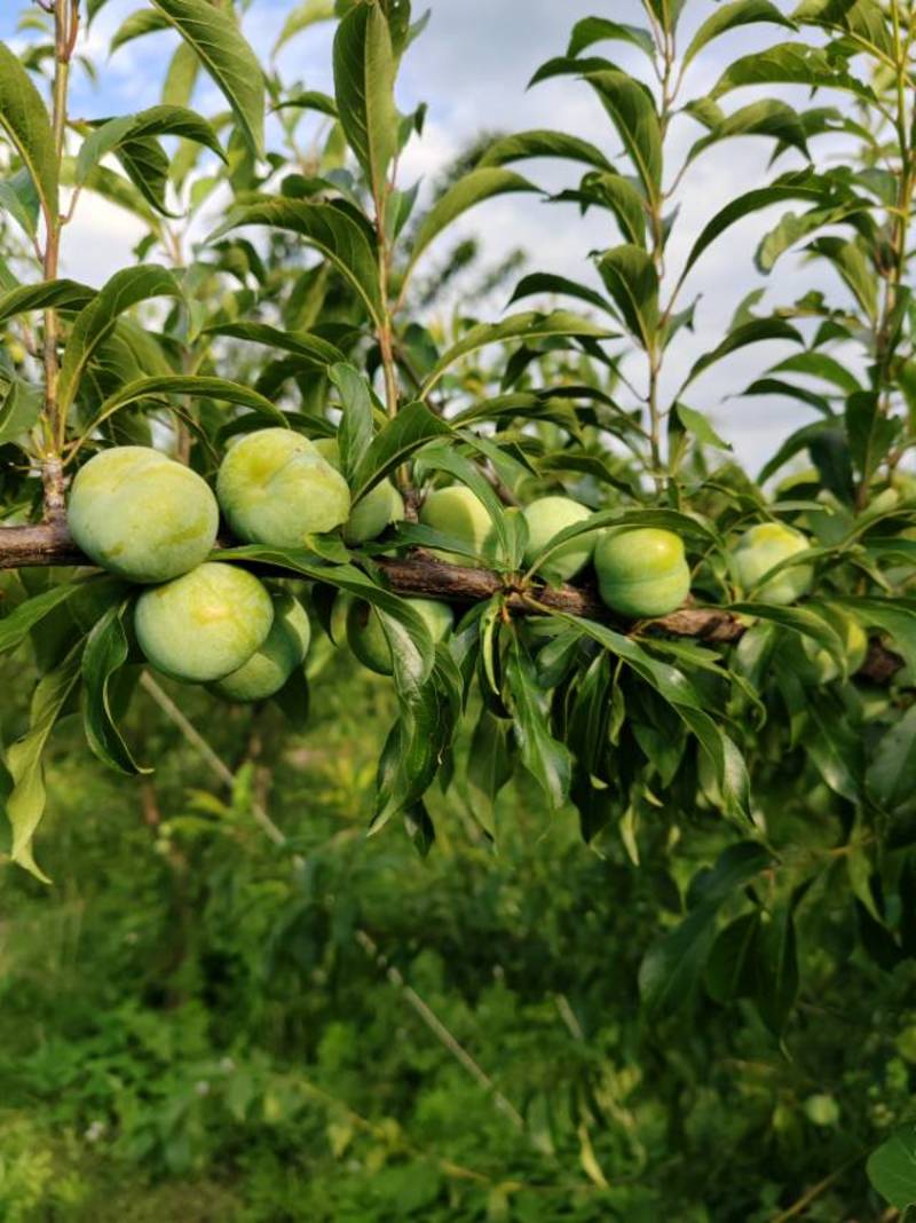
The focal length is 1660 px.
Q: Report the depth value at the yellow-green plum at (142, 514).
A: 49.3cm
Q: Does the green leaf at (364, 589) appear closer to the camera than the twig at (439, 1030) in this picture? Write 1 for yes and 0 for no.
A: 1
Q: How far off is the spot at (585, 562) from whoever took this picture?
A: 63.1cm
